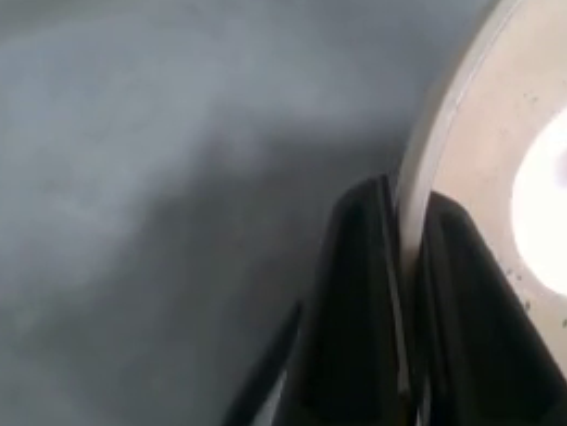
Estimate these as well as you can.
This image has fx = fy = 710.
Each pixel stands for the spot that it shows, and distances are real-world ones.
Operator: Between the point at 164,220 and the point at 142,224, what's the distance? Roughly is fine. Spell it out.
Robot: Two centimetres
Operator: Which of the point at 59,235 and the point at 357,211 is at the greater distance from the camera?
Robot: The point at 59,235
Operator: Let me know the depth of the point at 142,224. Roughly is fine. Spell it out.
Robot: Seventy-two centimetres
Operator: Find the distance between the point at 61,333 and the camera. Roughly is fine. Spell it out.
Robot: Seventy-two centimetres
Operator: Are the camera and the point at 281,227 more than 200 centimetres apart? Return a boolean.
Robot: False
